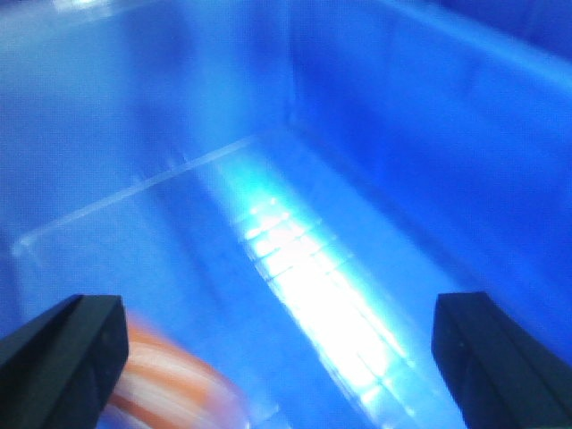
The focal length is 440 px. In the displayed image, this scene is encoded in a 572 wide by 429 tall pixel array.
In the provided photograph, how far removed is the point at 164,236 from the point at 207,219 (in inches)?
1.49

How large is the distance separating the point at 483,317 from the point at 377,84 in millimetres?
258

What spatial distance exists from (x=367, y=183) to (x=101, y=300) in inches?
11.05

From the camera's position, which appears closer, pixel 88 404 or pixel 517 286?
pixel 88 404

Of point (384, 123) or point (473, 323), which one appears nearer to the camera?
point (473, 323)

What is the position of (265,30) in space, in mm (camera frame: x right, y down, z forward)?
(-9, -136, 370)

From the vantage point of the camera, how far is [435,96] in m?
0.282

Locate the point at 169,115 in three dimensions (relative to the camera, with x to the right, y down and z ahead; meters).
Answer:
(-0.094, -0.069, 0.390)

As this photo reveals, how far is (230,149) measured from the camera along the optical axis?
0.399 meters

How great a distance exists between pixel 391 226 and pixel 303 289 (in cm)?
9.2

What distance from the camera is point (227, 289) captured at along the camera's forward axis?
0.329 meters

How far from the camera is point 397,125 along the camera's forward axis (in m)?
0.327

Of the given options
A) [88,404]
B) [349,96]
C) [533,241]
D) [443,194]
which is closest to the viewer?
[88,404]

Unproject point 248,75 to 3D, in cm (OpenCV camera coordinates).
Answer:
(-2.4, -10.5, 39.1)

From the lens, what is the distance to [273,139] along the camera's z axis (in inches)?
16.71

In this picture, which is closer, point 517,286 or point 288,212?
point 517,286

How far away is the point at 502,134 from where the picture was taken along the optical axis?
9.76 inches

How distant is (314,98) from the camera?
402 millimetres

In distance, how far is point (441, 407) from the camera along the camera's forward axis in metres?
0.267

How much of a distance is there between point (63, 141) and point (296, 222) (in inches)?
7.79

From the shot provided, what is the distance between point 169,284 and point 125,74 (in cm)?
16.7

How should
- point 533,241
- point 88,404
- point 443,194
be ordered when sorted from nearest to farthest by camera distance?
point 88,404 → point 533,241 → point 443,194

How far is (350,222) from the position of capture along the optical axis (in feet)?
1.196
